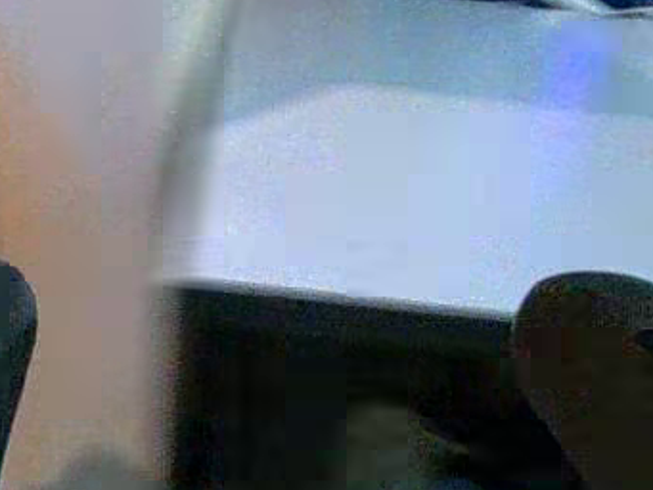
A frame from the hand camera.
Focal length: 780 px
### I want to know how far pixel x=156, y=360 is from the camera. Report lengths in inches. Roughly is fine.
16

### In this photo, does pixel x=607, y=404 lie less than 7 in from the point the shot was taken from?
Yes

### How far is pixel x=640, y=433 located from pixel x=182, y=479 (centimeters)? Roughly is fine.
41

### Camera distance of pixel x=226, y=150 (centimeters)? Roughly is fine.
40

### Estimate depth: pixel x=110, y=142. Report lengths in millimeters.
357

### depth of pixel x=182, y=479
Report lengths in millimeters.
458

